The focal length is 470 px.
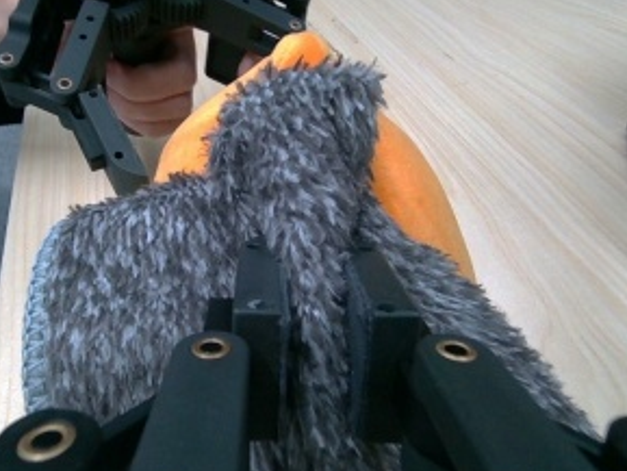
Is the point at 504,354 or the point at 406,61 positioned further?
the point at 406,61

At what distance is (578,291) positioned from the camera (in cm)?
23.6

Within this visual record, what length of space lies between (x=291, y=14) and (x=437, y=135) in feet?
0.478

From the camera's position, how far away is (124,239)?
0.095 meters

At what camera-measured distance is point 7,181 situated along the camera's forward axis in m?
1.327

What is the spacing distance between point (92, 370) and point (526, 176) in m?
0.275

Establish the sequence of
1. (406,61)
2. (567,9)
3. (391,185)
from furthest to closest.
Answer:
(567,9), (406,61), (391,185)

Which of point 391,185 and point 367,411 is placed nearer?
point 367,411

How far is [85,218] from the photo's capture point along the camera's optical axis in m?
0.102

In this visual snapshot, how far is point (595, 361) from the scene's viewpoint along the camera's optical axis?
21.1 centimetres

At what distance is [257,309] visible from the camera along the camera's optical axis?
7.2 centimetres

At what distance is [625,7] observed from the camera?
0.456m

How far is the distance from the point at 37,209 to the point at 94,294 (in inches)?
8.98

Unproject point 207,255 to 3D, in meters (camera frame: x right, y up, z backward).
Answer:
(-0.022, -0.004, -0.094)

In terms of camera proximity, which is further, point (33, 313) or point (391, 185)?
point (391, 185)

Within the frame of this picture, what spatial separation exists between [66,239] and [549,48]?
42.1 cm

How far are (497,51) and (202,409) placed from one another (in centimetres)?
42.4

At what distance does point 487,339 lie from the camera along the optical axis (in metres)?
0.093

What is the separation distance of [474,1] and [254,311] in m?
0.499

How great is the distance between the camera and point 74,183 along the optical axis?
29.4 centimetres

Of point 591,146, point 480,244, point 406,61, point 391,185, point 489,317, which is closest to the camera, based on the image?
point 489,317

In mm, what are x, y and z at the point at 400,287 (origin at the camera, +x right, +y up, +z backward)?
(14, -9, -81)

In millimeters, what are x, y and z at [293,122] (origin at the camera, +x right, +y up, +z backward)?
(-4, 23, -98)
